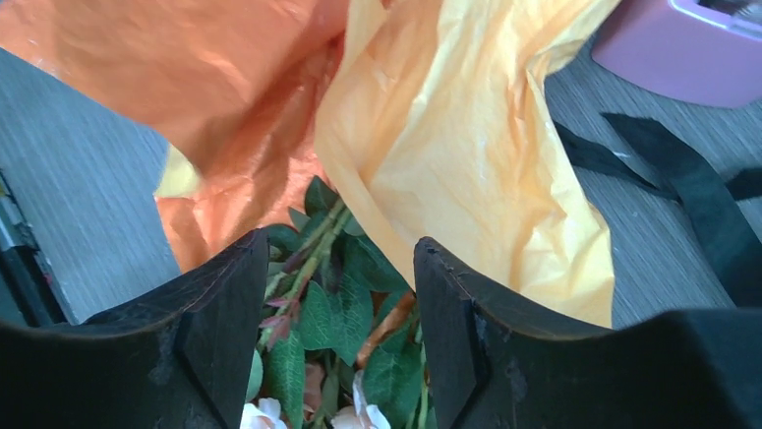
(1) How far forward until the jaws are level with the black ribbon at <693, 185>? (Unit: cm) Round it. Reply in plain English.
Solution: The axial distance from the jaws to the black ribbon at <693, 185> is 8 cm.
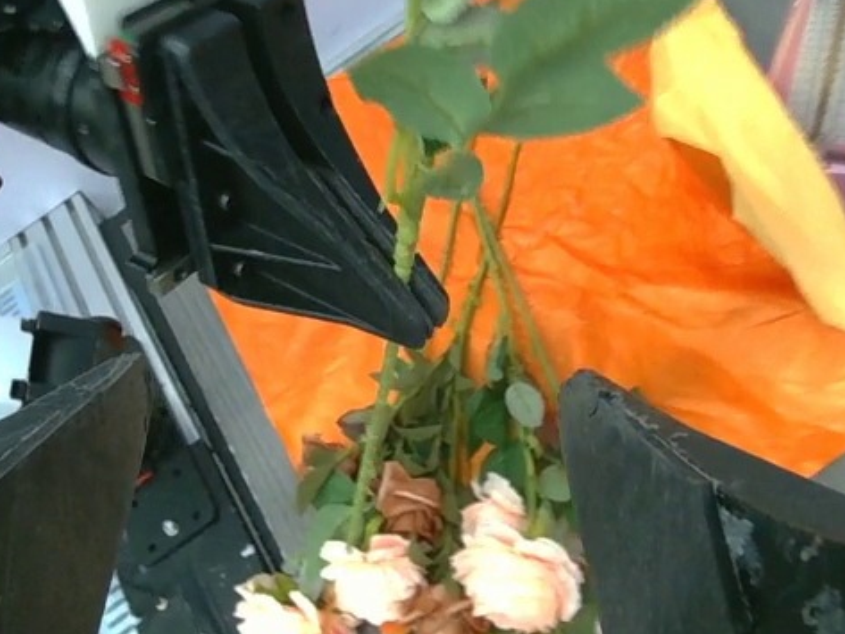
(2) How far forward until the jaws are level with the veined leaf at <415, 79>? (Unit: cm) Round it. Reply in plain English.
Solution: The axial distance from the jaws to the veined leaf at <415, 79> is 7 cm.
